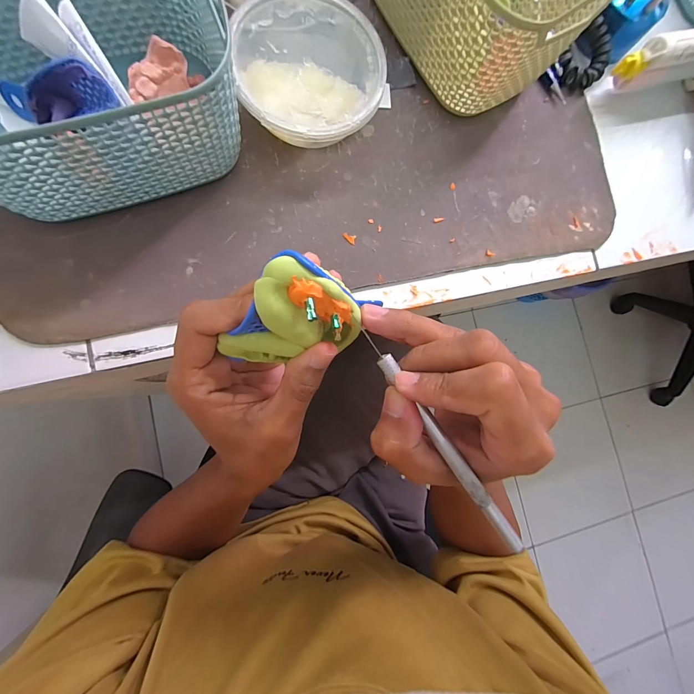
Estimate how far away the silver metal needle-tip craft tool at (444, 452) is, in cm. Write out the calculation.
Opposite edges: (361, 329), (519, 552)
Real size across the line of sight: about 13.2 cm
Size in pixels = sqrt((519 - 361)^2 + (552 - 329)^2) = 273 px
Focal length: about 320 px
Distance from the camera = focal length * real size / size in pixels = 320 * 13.2 / 273 = 15.5 cm
